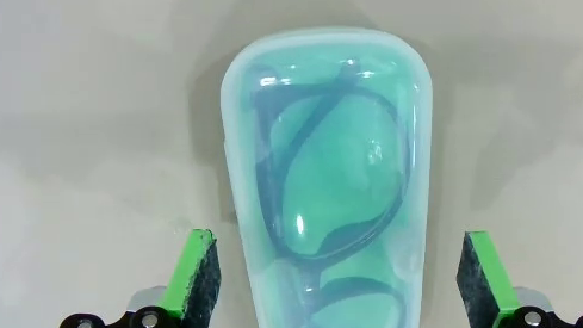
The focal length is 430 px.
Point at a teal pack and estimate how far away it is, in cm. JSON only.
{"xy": [326, 105], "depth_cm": 12.8}
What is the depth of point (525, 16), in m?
0.140
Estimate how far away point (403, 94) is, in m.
0.132
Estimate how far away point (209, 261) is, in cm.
12.5
